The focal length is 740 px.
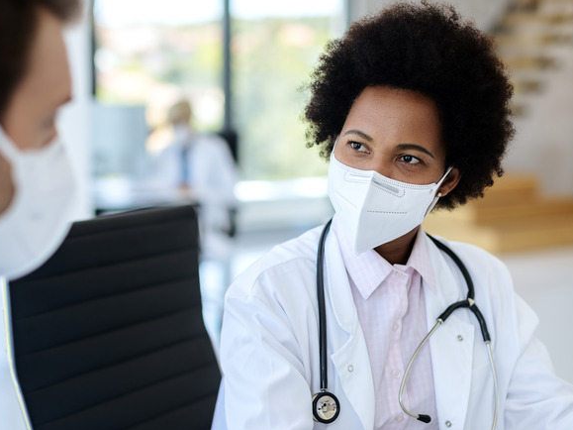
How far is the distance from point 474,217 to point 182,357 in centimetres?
490

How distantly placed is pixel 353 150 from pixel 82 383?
646 millimetres

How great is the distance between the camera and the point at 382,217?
126cm

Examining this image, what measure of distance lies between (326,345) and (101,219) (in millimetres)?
512

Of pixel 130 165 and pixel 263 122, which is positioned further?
pixel 263 122

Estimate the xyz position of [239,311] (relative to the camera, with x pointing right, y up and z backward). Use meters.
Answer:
(-0.07, -0.15, -1.18)

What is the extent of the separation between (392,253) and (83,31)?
2.16 meters

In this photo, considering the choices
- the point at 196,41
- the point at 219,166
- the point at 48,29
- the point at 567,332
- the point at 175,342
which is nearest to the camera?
the point at 48,29

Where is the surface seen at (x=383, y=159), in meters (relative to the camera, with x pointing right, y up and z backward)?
(0.16, 0.09, -1.26)

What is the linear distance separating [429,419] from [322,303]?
0.25 metres

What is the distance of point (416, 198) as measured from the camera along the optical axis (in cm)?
128

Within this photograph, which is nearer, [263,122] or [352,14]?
[352,14]

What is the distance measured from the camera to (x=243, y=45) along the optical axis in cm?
667

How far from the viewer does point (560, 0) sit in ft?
22.8

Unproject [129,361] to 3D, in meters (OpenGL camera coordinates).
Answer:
(-0.30, -0.28, -1.43)

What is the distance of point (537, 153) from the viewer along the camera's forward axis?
22.9ft

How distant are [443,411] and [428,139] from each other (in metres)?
0.46

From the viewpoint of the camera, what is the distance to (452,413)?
4.00 ft

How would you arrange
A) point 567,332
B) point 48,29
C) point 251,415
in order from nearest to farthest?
point 48,29
point 251,415
point 567,332

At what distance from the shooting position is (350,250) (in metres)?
1.28

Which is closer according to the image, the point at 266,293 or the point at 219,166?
the point at 266,293

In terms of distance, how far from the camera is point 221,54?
6.57 meters

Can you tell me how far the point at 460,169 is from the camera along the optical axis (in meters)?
1.41
